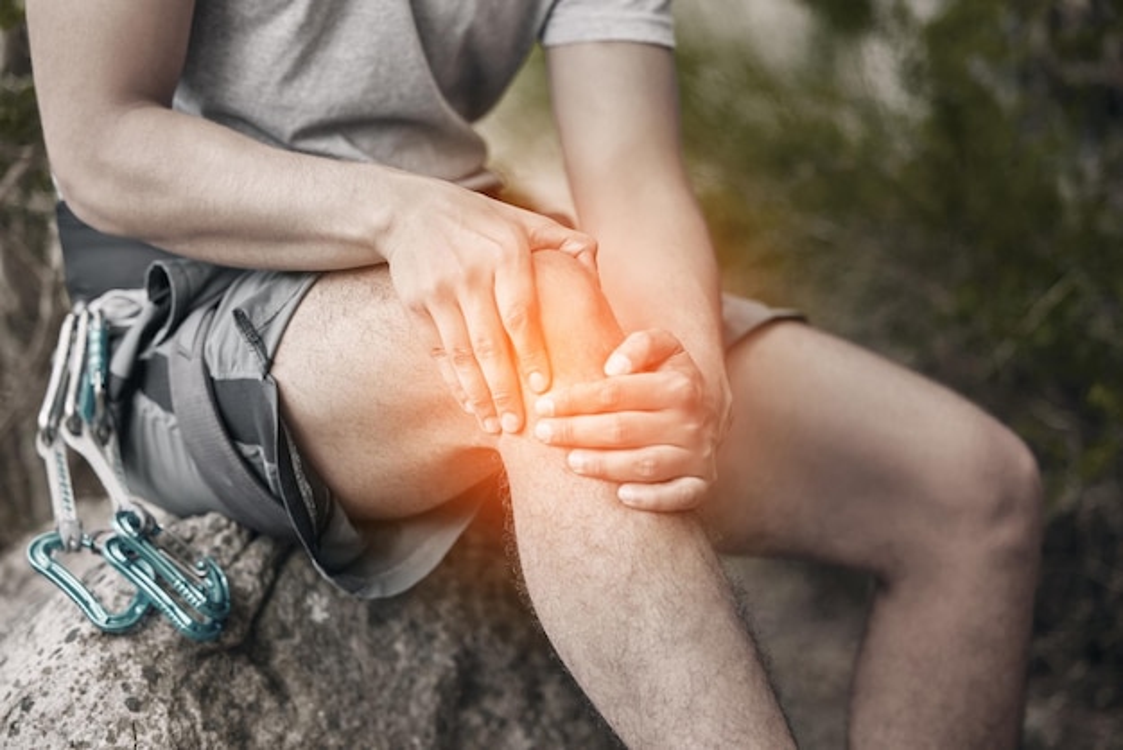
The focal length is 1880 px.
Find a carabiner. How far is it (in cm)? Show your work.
Position in the image: (169, 576)
Opposite edges: (113, 526), (221, 625)
Apparent size = sqrt((221 - 113)^2 + (625 - 526)^2) = 147 px
Actual size ≈ 9.5 cm
Depth = focal length * actual size / apparent size = 1880 * 9.5 / 147 = 121.5 cm
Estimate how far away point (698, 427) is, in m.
1.13
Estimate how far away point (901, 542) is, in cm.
136.3
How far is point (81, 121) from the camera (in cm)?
117.9
